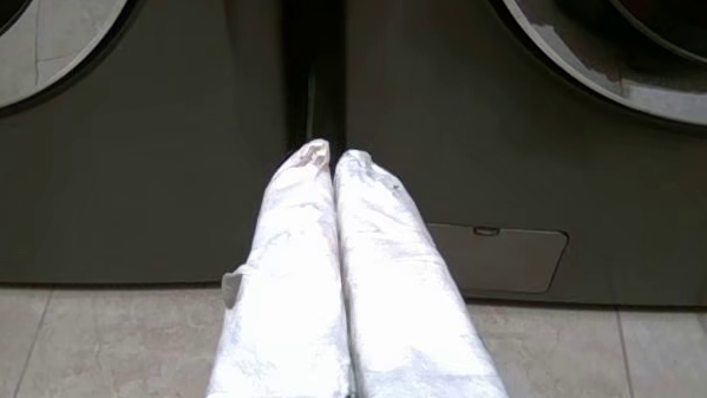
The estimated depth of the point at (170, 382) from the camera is 0.853 m.
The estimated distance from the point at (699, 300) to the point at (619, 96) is 0.357 m.
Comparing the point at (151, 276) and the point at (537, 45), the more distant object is the point at (151, 276).
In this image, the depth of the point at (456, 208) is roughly 0.792 m.
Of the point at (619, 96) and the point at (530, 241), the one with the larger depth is the point at (530, 241).
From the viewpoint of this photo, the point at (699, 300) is 0.900 m away.
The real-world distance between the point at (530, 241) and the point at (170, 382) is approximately 0.426 m.
